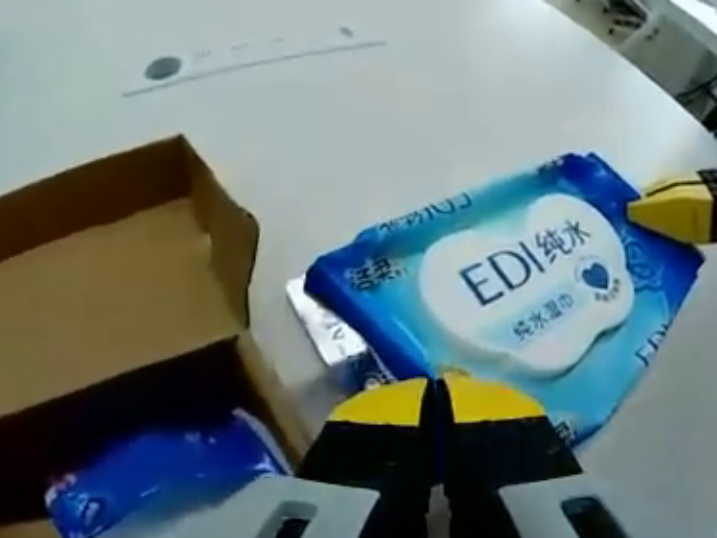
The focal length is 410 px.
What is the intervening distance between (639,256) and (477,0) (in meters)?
0.568

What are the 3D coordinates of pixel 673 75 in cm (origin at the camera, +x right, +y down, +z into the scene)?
(209.5, -124.9, 189.9)

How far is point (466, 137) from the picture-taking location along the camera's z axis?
1.111 feet

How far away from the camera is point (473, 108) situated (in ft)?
1.193

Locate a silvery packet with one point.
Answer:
(325, 323)

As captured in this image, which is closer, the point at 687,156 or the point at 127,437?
the point at 127,437

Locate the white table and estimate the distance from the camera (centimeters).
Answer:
(387, 87), 36.3 centimeters

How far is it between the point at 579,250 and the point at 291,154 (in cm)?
22.0

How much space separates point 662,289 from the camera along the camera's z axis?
0.520 feet

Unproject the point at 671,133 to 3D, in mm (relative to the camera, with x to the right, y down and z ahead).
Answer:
(421, -172, 409)

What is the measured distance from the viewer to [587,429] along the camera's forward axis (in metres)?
0.128

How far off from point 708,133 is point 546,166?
1.736 feet

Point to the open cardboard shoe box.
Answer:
(41,335)

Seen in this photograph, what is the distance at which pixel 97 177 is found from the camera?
214mm

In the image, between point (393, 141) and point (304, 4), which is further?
point (304, 4)

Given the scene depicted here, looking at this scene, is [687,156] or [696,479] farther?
[687,156]

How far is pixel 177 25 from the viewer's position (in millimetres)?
388

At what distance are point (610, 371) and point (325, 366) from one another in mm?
146

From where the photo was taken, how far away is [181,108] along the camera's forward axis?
31.6 cm

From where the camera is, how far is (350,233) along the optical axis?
272 millimetres
